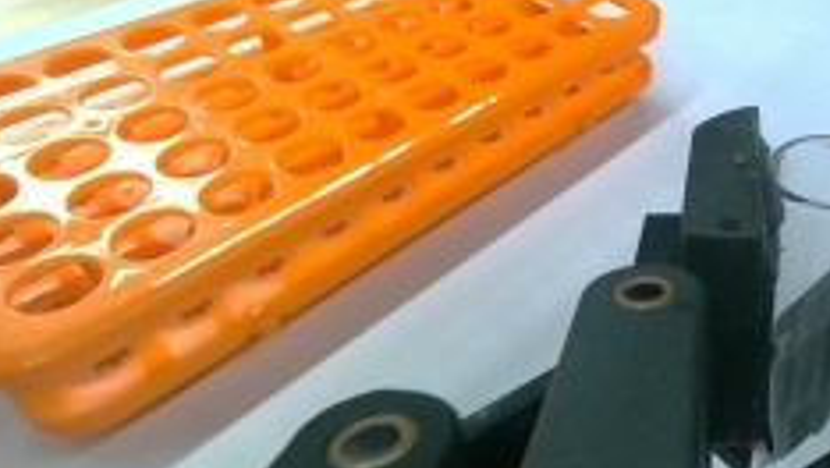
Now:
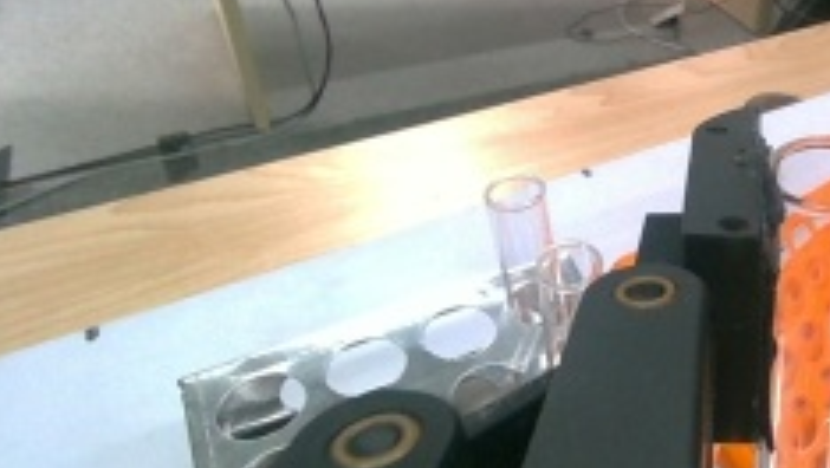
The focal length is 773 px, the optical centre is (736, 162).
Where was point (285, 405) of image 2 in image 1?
out of view
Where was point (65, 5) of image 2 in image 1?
out of view
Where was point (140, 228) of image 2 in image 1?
out of view
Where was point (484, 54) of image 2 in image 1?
hidden
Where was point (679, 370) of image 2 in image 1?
on the gripper
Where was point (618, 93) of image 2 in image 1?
out of view
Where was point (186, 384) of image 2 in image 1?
out of view
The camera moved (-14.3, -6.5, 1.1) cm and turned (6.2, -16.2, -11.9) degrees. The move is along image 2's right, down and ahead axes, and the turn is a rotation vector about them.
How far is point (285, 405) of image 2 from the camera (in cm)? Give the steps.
Match in image 1: out of view, so can't triangulate
Estimated depth ≈ 18.0 cm
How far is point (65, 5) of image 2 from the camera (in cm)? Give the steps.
Match in image 1: out of view, so can't triangulate
Estimated depth ≈ 176.1 cm
